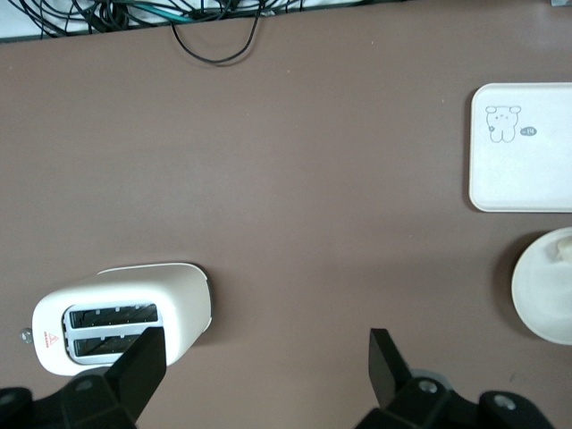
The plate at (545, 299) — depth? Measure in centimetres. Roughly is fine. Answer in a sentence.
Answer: I'd say 61 centimetres.
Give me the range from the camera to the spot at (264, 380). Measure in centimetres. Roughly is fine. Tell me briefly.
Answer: About 64 centimetres.
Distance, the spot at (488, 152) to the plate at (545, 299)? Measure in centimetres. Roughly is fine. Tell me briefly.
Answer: Around 28 centimetres.
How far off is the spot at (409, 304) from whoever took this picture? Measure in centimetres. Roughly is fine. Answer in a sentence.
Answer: I'd say 62 centimetres.
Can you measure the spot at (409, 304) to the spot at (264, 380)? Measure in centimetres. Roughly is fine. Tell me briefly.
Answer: Best guess: 30 centimetres.
